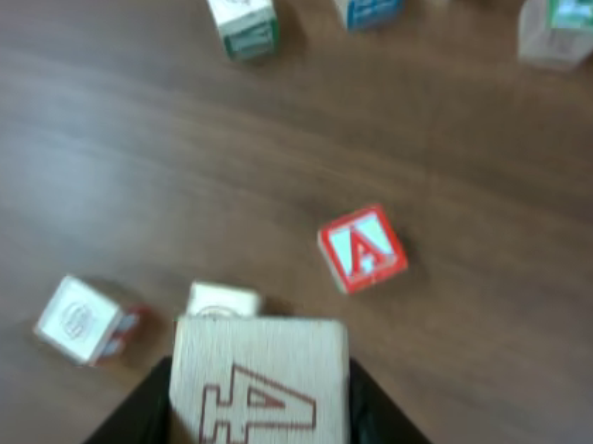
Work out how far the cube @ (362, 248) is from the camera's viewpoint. The depth is 20.1 centimeters.
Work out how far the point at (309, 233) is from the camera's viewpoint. The depth is 23.4 centimeters.
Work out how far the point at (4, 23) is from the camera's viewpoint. The depth is 25.9 centimeters.
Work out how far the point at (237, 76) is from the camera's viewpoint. The depth is 24.8 centimeters.
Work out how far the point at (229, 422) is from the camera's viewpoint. The depth is 7.5 centimeters.
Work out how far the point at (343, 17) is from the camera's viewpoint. The depth is 24.4 centimeters.
